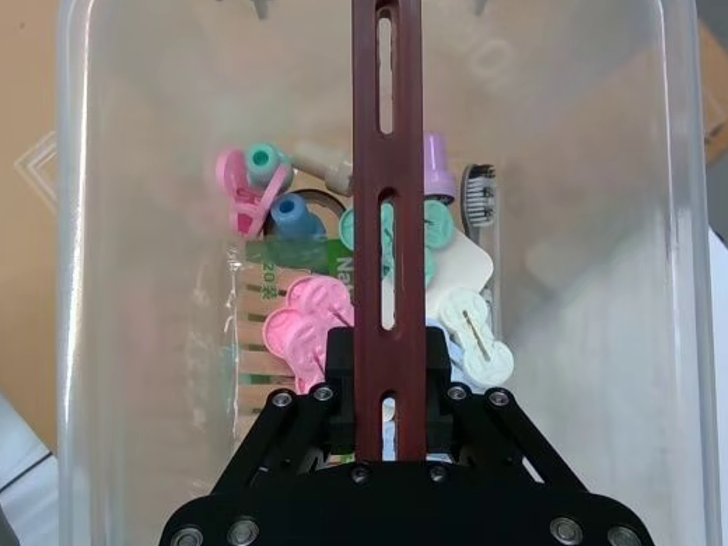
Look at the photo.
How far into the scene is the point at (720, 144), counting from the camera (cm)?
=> Around 48.2 centimetres.
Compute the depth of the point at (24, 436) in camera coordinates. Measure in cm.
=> It's roughly 57.8 centimetres from the lens.
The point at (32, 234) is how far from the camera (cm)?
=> It's about 44.7 centimetres away.
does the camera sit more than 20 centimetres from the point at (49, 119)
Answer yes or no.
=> Yes
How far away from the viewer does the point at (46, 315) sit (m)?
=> 0.450 metres.
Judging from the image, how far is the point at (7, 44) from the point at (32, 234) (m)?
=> About 0.158 metres.
